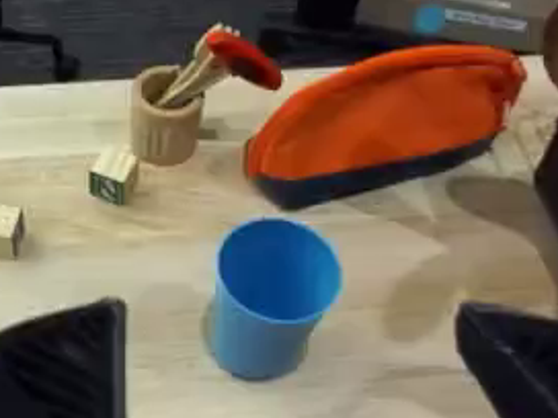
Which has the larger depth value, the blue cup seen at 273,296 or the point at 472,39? It's the point at 472,39.
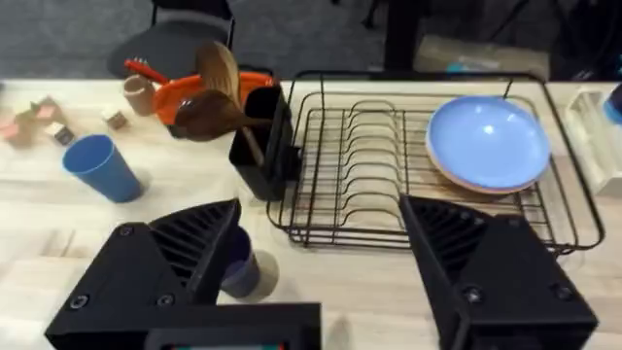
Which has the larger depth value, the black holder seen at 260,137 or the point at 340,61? It's the point at 340,61.
